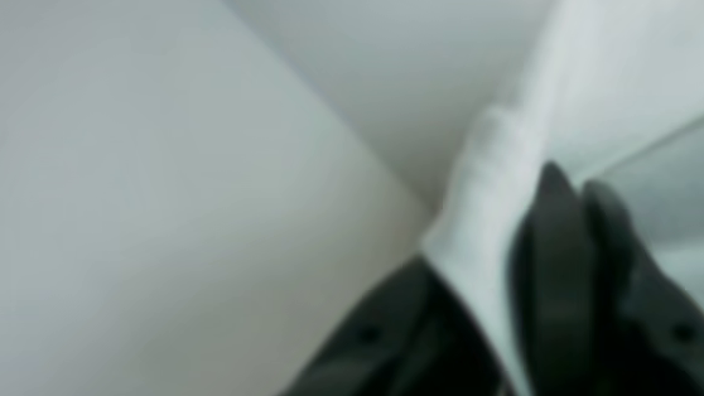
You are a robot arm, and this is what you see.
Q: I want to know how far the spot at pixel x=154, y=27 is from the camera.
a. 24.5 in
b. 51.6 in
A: a
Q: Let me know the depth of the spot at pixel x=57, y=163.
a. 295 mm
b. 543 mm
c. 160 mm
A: b
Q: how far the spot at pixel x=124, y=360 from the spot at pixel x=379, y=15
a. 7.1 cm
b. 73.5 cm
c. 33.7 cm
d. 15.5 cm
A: c
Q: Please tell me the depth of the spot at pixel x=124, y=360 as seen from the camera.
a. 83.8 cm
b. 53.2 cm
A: b
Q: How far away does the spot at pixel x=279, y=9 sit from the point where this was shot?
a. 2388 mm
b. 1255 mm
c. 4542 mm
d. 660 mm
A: d
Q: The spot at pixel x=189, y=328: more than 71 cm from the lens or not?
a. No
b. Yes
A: a
